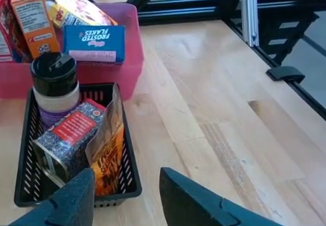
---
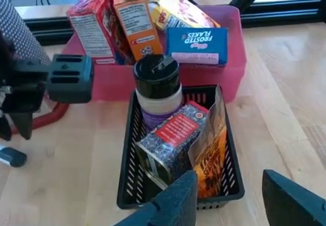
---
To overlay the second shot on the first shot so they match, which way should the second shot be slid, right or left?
Left.

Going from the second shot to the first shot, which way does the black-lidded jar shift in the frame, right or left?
Left.

